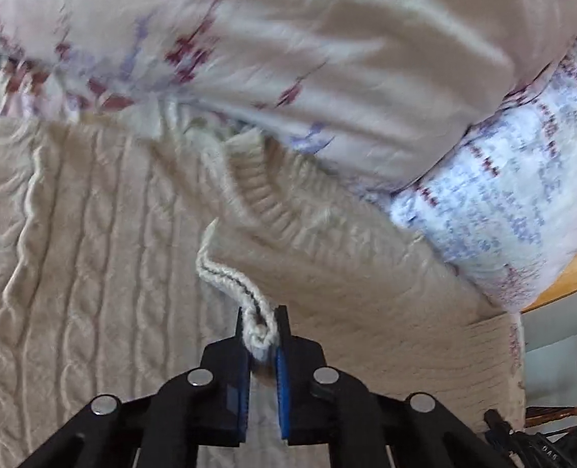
Is the spot at <180, 223> in front of the pillows at <264, 35>, as seen from the camera? (Y/N)
Answer: N
How far away does the spot at <248, 102> sit from the point where this was shot? Report lengths in inches. Digits only.
Answer: 6.2
The spot at <393, 93> or the spot at <441, 377>, farther from camera?
Answer: spot at <441, 377>
How much distance separates the camera from the spot at <469, 36>? Report lengths in inches. Digits only.
Answer: 5.0
